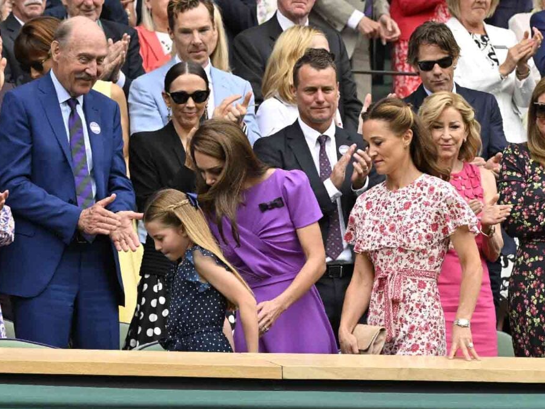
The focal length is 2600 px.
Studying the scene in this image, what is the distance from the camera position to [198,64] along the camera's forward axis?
44.1ft

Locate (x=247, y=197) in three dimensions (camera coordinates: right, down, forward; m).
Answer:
(-0.10, -0.03, 10.57)

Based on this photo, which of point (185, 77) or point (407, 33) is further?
point (407, 33)

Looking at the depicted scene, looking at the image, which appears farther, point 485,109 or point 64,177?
point 485,109

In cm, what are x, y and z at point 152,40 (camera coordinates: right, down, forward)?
(-78, -106, 1677)

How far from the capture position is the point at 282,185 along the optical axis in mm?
10595

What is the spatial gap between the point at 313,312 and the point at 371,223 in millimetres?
442

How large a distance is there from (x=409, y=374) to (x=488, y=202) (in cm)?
453

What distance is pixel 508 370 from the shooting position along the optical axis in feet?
26.4

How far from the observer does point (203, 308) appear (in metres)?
10.2

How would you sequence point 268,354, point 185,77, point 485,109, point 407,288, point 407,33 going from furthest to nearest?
point 407,33
point 485,109
point 185,77
point 407,288
point 268,354

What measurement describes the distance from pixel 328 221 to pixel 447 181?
1029 mm

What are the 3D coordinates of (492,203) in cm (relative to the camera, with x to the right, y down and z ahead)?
(105, -1, 1240)

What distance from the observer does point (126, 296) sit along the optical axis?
43.6ft

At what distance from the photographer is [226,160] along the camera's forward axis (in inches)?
407

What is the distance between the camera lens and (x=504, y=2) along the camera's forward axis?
19.4 meters

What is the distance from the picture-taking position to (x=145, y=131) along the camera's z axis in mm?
13040

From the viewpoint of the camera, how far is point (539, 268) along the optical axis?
40.9 feet

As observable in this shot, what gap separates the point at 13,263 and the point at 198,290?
1.54 metres

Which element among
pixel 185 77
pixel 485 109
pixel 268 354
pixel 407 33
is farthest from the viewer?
pixel 407 33

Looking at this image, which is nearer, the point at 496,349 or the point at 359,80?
the point at 496,349

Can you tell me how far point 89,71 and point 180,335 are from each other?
6.01 feet

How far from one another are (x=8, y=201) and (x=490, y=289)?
231 centimetres
